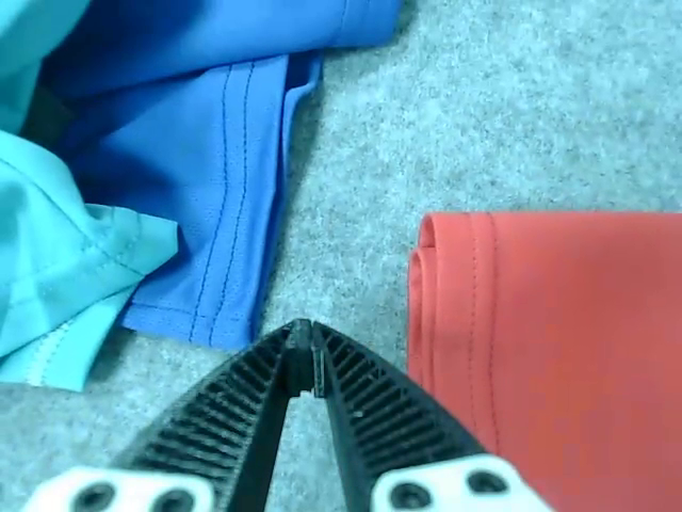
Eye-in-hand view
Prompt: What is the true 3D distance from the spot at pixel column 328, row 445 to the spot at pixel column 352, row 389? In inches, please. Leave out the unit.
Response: 2.1

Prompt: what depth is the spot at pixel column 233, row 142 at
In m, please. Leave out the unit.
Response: 0.151

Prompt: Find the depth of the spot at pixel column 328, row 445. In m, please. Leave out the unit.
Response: 0.143

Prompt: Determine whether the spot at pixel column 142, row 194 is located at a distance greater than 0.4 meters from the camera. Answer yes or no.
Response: no

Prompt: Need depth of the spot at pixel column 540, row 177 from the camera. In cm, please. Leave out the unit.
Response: 15.6

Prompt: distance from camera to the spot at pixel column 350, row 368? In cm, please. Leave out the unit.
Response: 10.7

